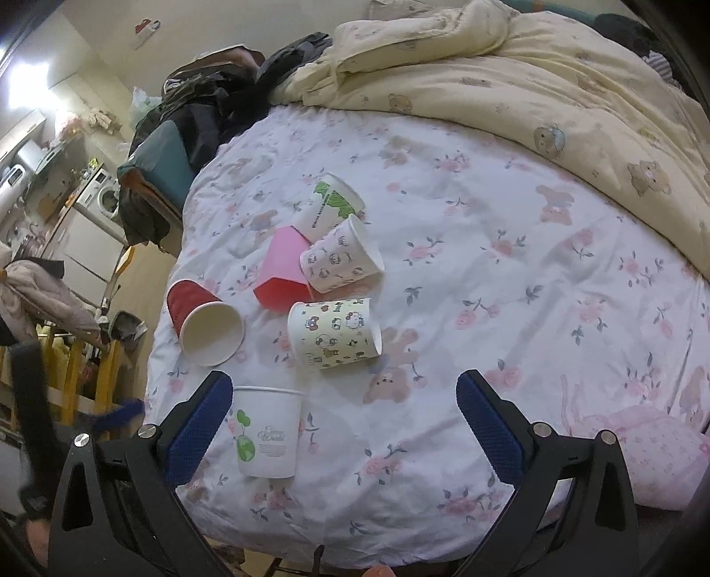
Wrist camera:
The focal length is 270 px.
The bed near <510, 275> has a depth from the camera of 236 millimetres.
Along the camera's viewing axis, pixel <578, 280> is 196 millimetres out.
Pixel <468, 205> lies at roughly 296 millimetres from the camera.
The depth of pixel <245, 215> is 449 millimetres.
Pixel <239, 349> has a depth from the camera of 324 millimetres.
Of pixel <345, 451> and pixel <321, 370>, nearest the camera position is pixel <345, 451>.
The distance from the camera to pixel <198, 488> is 229 millimetres.
